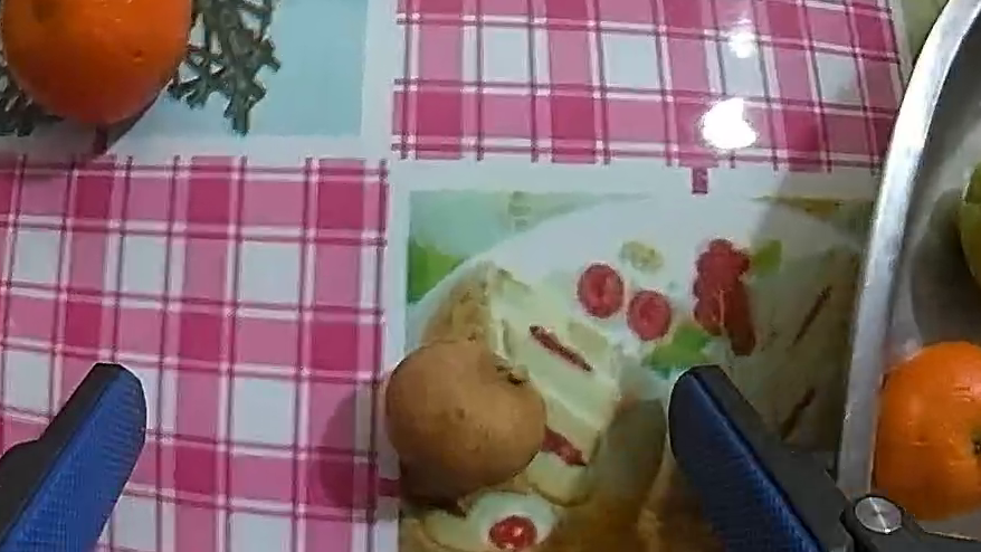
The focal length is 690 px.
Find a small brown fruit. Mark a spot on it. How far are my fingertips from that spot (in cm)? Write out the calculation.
Where the fingertips would meet: at (408, 371), depth ≈ 12.9 cm
Small brown fruit: at (463, 424), depth ≈ 9.8 cm
Forward = object depth - fingertip depth = 9.8 - 12.9 = -3.1 cm
Right of the fingertips ≈ 0.8 cm
Down from the fingertips ≈ 0.0 cm
Straight-line distance = √(forward² + right² + down²) = √((-3.1)² + 0.8² + 0.0²) = 3.2 cm
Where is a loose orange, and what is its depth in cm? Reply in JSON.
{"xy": [96, 18], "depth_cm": 10.7}
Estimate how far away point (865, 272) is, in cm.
9.1
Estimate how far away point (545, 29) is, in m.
0.135
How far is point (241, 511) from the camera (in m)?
0.117
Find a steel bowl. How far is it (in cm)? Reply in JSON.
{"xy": [922, 130], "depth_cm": 9.5}
